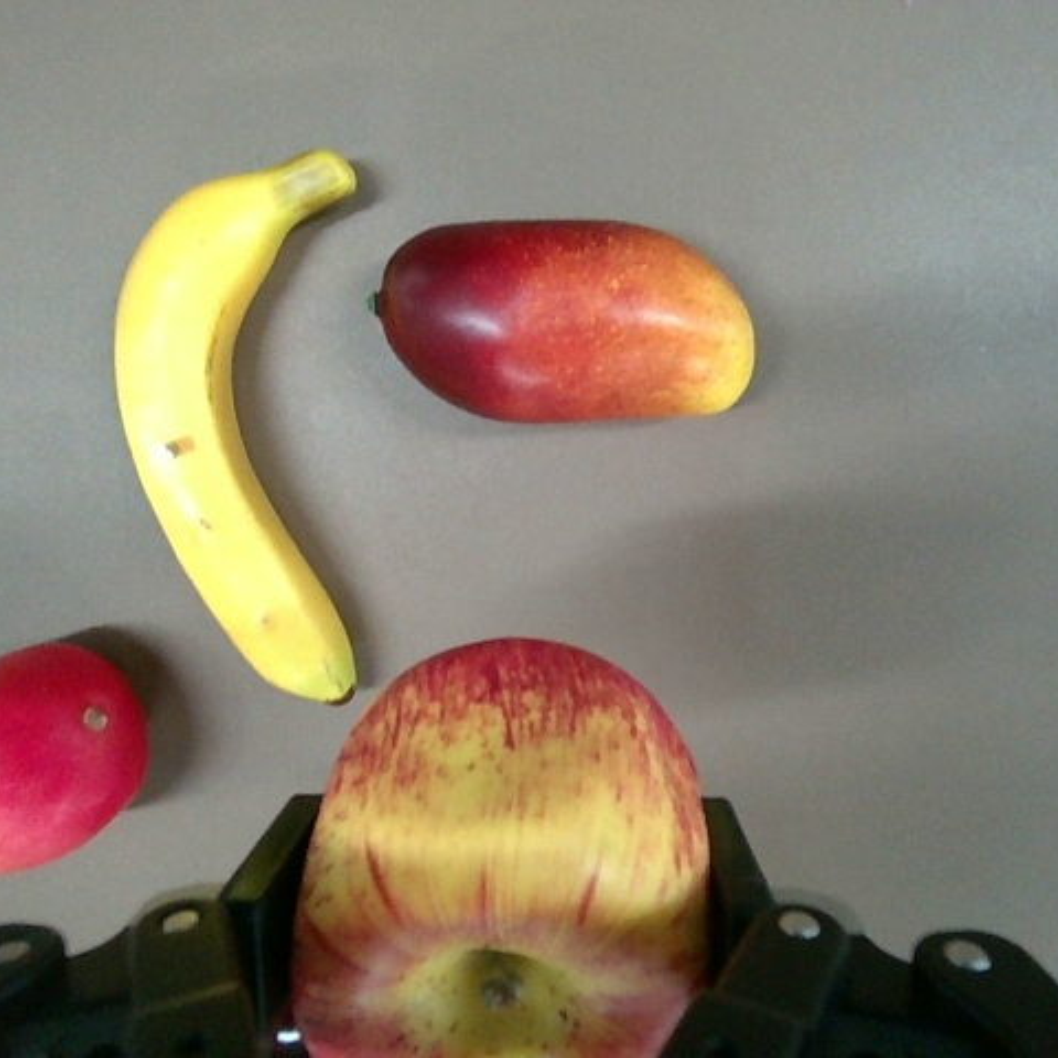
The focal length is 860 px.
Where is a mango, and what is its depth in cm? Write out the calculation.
Pixel: (567, 320)
Endpoints: (382, 321), (752, 321)
Apparent span = 752 − 382 = 370 px
Physical span ≈ 11.7 cm
Distance = focal length × physical span / apparent span = 860 × 11.7 / 370 = 27.2 cm
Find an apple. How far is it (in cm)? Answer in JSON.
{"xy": [503, 849], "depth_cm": 11.3}
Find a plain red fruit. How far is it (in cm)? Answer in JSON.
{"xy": [16, 752], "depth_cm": 27.6}
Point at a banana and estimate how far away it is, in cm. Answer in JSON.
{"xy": [214, 488], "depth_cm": 28.6}
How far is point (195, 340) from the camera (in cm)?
28.0
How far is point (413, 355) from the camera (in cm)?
26.9
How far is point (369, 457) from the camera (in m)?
0.32
